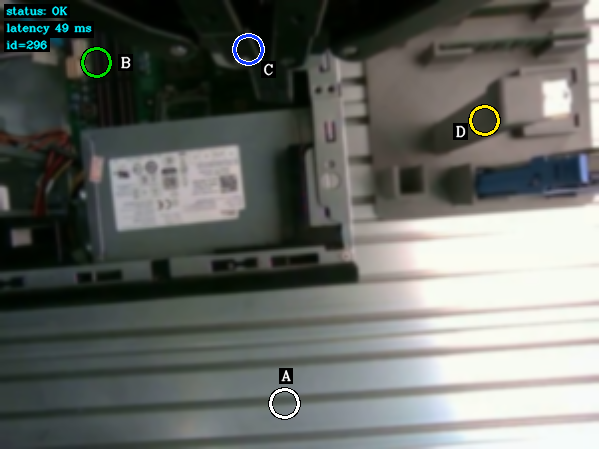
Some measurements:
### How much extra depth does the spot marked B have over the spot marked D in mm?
99 millimeters.

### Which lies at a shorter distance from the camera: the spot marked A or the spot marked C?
The spot marked C.

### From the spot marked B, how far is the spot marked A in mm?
385 millimeters.

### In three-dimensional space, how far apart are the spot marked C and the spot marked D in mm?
204 millimeters.

